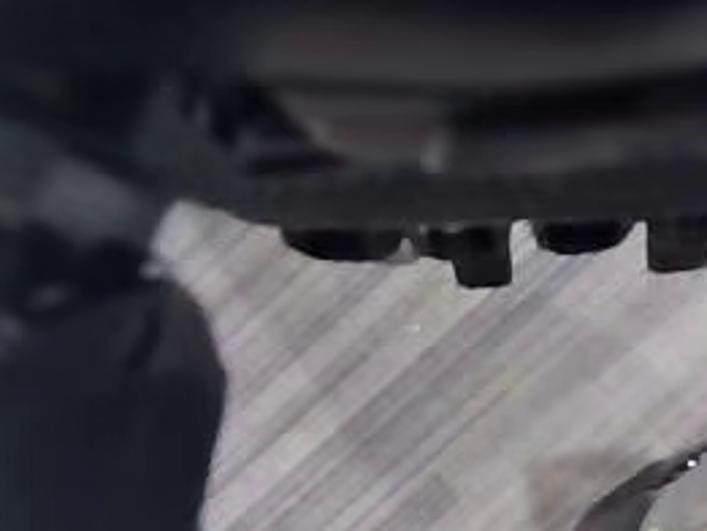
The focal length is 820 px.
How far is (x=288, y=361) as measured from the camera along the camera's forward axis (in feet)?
2.355

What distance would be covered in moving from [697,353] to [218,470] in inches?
16.02

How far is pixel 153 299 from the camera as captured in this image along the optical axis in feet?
0.222

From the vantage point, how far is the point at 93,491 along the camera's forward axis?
0.191 ft

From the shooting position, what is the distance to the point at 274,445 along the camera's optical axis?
70.1 cm

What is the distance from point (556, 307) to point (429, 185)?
613 mm

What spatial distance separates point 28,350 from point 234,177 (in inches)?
0.69

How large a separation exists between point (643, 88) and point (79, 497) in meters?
0.044

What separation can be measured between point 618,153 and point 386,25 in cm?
1.6

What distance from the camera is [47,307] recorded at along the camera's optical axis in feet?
0.188

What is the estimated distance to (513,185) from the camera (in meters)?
0.055

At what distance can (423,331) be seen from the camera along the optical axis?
2.233 feet

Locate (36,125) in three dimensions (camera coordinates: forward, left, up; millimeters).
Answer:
(56, 19, 8)

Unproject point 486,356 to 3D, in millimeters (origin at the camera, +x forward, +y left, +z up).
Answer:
(656, -108, -74)

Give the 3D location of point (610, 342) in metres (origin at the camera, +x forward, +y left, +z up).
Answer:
(0.623, -0.200, -0.060)

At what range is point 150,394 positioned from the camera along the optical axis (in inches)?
2.63

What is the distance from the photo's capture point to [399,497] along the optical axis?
0.650 metres
